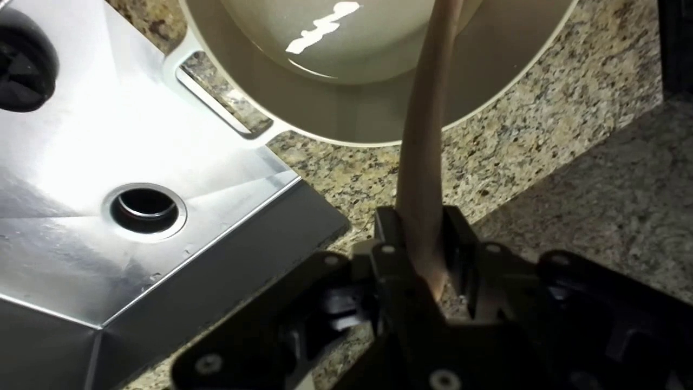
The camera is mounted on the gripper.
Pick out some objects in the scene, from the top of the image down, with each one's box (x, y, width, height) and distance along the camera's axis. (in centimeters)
beige pot: [164, 0, 413, 147]; 33.6 cm
stainless steel stove: [0, 0, 346, 390]; 60.5 cm

